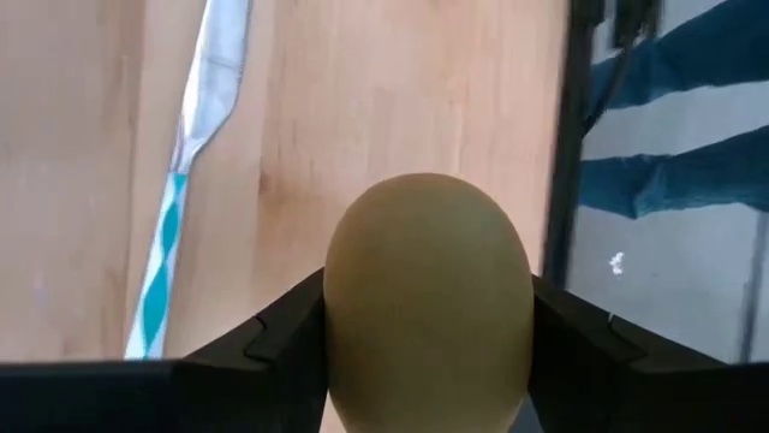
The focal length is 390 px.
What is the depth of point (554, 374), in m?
0.079
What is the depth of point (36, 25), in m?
0.133
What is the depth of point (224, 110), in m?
0.154
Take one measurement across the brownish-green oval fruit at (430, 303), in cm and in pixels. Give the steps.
Physical span ~ 4.4 cm
Edges: (326, 303), (532, 303)
Apparent span = 532 - 326 = 206 px
